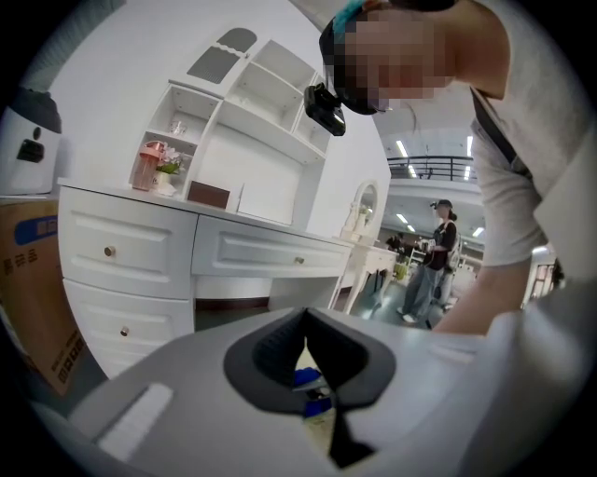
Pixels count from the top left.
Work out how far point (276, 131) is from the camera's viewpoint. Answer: about 26.9 in
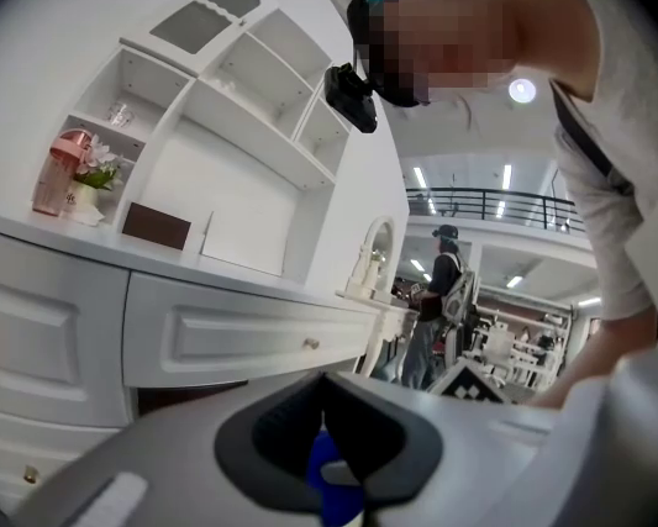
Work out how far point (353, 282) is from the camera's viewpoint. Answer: about 60.4 in
